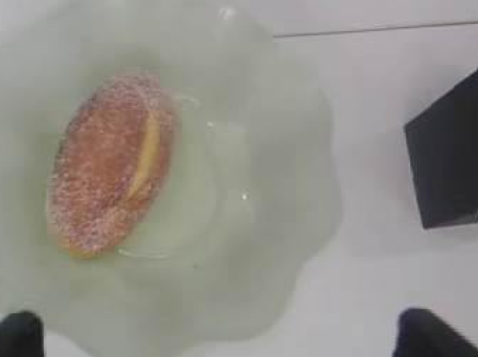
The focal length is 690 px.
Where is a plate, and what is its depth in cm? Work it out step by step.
Location: (276, 174)
Edges: (66, 336), (227, 8)
Size in pixels = sqrt((227 - 66)^2 + (336 - 8)^2) = 365 px
Actual size ≈ 21.4 cm
Distance from the camera = focal length * actual size / size in pixels = 690 * 21.4 / 365 = 40.5 cm
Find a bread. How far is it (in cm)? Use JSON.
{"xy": [109, 161], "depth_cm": 38.1}
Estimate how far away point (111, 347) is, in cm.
40.3
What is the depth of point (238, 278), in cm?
43.1
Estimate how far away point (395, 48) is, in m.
0.483
